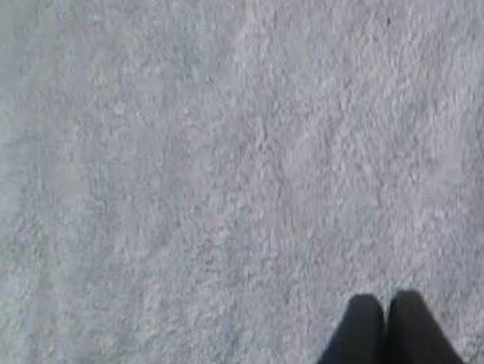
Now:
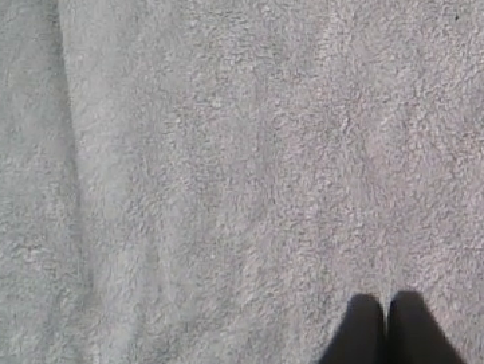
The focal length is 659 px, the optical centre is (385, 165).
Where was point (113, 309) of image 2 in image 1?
[0, 343]
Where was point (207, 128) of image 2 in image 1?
[108, 138]
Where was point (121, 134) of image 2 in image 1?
[14, 143]
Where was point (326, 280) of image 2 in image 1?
[235, 316]
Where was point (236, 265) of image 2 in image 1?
[136, 297]
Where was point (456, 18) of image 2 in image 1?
[388, 22]
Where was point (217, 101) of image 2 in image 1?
[120, 107]
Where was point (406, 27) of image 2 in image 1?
[332, 30]
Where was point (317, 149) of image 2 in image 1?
[229, 167]
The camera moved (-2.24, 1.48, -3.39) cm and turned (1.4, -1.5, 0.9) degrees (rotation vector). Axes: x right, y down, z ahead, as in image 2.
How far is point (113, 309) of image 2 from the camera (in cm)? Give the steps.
Same point in image 1: (0, 343)
Lens distortion: small
Without the rotation = (0, 343) rotated by (-1.4, 1.5, -0.9) degrees = (23, 363)
Shift in x = 23 - 113 = -90 px
Pixels from centre = 23 - 385 = -362 px
Depth = (focal length × move right - pixels from centre × move ahead) / shift = (659 × (-2.24) - (-362) × (-3.39)) / (-90) = (-1476.16 - 1227.18) / (-90) = -2703.34 / (-90) = 30.0 cm
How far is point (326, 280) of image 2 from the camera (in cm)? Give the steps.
Same point in image 1: (235, 316)
Lens distortion: small
Without the rotation = (235, 316) rotated by (-1.4, 1.5, -0.9) degrees = (255, 334)
Shift in x = 255 - 326 = -71 px
Pixels from centre = 255 - 385 = -130 px
Depth = (focal length × move right - pixels from centre × move ahead) / shift = (659 × (-2.24) - (-130) × (-3.39)) / (-71) = (-1476.16 - 440.7) / (-71) = -1916.86 / (-71) = 27.0 cm
